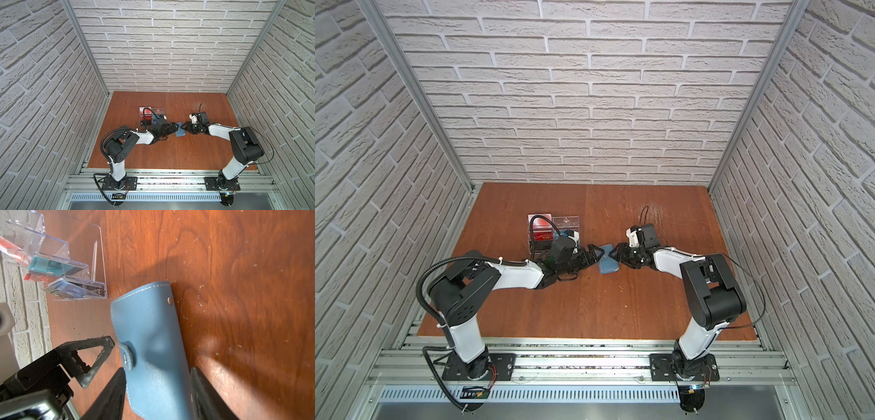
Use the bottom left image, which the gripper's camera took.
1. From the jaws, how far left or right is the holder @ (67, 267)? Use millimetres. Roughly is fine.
Left 113mm.
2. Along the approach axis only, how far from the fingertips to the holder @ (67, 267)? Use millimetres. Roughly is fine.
About 108mm.
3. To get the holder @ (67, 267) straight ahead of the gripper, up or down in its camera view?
Up.
